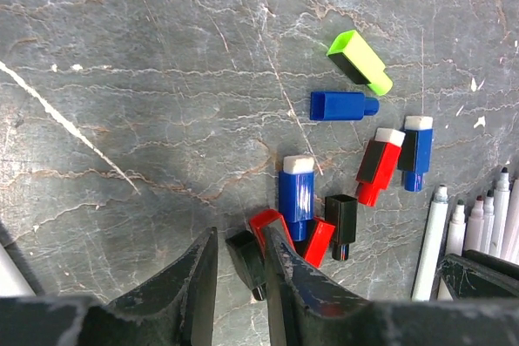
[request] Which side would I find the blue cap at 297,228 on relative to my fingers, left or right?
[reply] Right
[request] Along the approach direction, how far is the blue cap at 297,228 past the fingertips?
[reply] Approx. 0.8 cm
